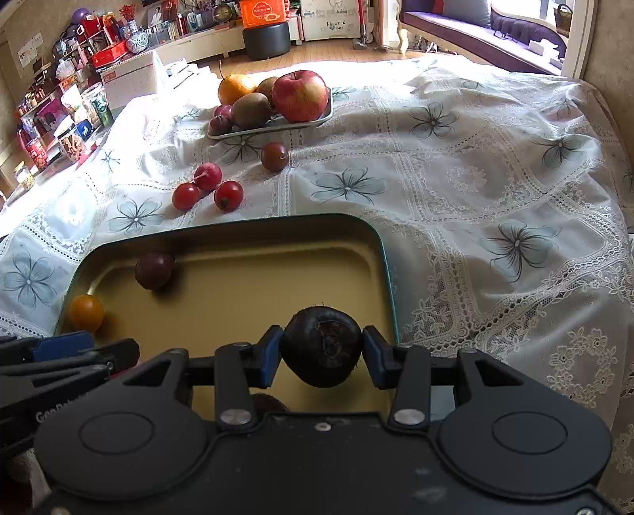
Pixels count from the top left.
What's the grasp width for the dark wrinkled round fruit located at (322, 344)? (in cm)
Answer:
I'd put it at 3.5 centimeters.
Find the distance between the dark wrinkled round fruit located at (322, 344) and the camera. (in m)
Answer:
The camera is 0.122 meters from the dark wrinkled round fruit located at (322, 344).
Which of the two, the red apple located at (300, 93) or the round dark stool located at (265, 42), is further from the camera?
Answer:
The round dark stool sits farther back.
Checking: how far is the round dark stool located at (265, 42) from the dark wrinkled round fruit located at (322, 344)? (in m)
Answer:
It comes to 2.568 meters.
